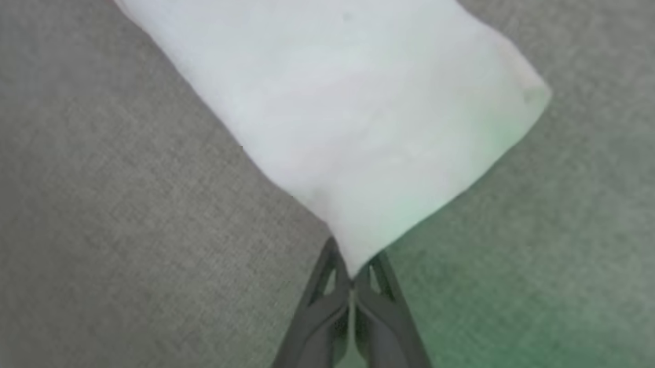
Input: Depth-wise, which is further back, the point at 46,193 or the point at 544,23? Tell me briefly.
Output: That's the point at 46,193.
Input: How far is the point at 623,168 from me, looking through this camera? Tell me briefly.
Output: About 10 cm from the camera.
Input: does the camera sit more than 22 cm from the point at 567,352
Output: no
Input: Between the point at 623,168 and the point at 170,76, what's the distance? Tell me briefly.
Output: Approximately 14 cm.
Input: What's the range from the camera to the point at 174,313? Tell me briefly.
Output: Approximately 12 cm.
Input: Distance from camera to the point at 170,76: does it exceed 21 cm?
Output: no
Input: Camera-to-point at 14,217 range? Tell me briefly.
Output: 14 cm.
Input: How long would a straight line from the point at 14,217 to the point at 567,352 be? Tell me briefly.
Output: Best guess: 18 cm.
